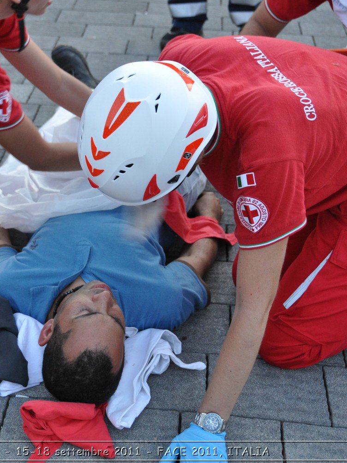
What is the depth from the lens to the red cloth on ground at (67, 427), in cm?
240.2
